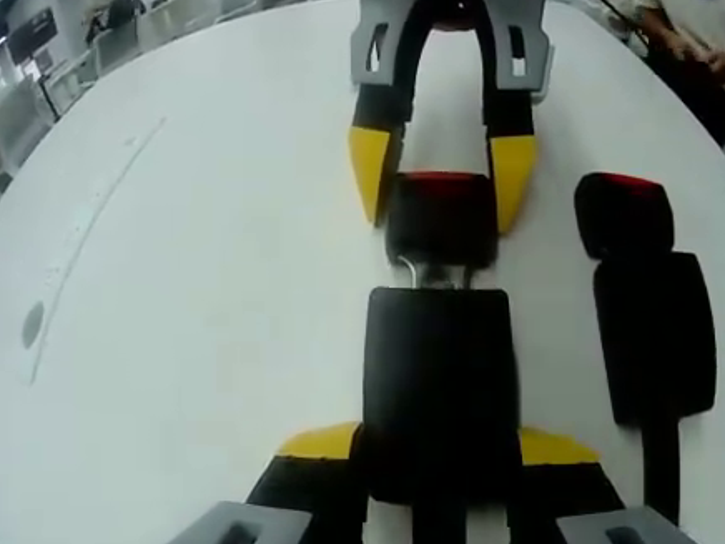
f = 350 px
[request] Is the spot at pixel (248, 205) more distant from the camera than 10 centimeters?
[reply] yes
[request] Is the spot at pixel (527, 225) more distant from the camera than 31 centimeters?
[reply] no
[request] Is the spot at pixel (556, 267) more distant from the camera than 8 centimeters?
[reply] yes
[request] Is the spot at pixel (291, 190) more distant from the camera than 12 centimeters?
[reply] yes
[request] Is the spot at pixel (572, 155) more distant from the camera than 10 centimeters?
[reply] yes
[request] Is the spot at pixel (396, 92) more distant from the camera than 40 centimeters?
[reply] no
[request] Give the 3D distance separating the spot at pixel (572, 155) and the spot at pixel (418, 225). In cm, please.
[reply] Around 13.2 centimeters, point to point.
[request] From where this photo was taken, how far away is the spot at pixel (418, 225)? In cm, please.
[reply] Approximately 15.7 centimeters.
